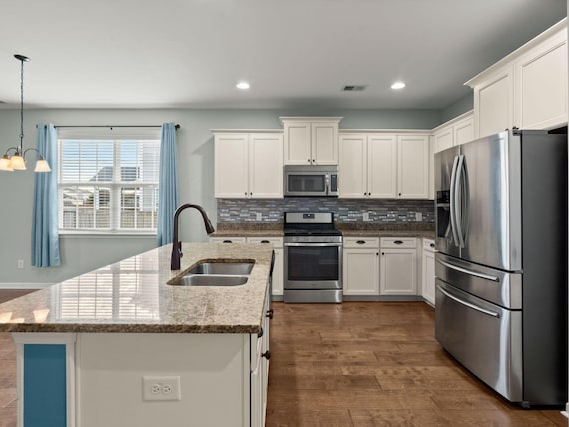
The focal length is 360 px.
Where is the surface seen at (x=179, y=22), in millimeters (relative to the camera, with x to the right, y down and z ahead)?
(-824, -1495, 2750)

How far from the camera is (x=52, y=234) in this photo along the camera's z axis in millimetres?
4904

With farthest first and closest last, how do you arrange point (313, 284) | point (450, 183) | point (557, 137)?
point (313, 284), point (450, 183), point (557, 137)

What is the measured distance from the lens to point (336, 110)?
5134 mm

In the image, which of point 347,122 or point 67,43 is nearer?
point 67,43

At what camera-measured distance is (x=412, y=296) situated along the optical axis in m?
4.72

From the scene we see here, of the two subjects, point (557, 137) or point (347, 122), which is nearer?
point (557, 137)

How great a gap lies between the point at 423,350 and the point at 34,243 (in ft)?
16.8

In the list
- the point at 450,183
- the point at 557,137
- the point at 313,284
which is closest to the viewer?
the point at 557,137

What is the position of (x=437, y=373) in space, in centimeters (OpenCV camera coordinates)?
(112, 117, 265)

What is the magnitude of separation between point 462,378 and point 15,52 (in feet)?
15.4

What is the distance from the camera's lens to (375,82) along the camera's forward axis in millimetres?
4102

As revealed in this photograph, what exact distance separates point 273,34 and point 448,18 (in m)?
1.35

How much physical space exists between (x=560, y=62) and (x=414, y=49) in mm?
1262

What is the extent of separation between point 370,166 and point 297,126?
1.13m

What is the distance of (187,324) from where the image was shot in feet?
3.38

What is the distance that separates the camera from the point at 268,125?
16.7 ft

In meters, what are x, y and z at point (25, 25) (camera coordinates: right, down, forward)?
(-2.07, -1.50, 2.76)

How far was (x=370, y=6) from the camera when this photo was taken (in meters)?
2.57

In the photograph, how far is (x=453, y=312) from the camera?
2.79 m

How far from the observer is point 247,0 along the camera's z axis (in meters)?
2.47

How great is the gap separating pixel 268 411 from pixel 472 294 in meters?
1.60

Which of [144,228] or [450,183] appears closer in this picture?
[450,183]
